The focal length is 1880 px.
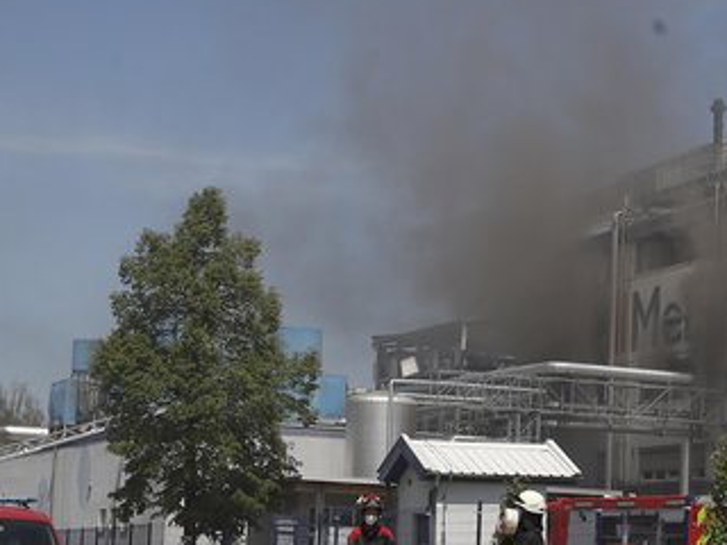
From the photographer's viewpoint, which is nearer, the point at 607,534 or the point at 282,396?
the point at 607,534

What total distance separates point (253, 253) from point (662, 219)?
18.7 metres

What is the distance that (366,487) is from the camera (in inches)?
2450

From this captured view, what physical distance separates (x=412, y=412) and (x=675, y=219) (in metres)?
12.4

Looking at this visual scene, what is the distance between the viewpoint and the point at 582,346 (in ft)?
257

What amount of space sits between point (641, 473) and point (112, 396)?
22246 mm

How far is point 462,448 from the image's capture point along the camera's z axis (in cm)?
4707

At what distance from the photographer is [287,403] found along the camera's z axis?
60.1 m

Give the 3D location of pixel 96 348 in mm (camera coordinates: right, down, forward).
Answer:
(-8539, 2445, 60652)

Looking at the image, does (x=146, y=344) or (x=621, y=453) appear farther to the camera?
(x=621, y=453)

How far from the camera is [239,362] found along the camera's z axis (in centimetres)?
5982

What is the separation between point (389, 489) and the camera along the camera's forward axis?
53.9 meters

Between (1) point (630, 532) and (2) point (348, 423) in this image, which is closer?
(1) point (630, 532)

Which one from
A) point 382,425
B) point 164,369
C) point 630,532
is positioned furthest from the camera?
point 382,425

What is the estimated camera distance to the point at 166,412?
5859 cm

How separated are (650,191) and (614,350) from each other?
643 centimetres

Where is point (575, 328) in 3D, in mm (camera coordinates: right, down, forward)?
(8808, 2303, 77876)

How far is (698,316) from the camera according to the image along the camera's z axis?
6869cm

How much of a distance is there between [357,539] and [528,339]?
6064cm

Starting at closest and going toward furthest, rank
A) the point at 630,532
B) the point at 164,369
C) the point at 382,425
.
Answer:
the point at 630,532 → the point at 164,369 → the point at 382,425

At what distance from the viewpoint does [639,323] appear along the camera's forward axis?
73.9 m

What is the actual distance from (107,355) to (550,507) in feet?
65.0

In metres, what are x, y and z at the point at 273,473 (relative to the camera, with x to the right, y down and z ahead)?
(-2.85, 6.37, 59.68)
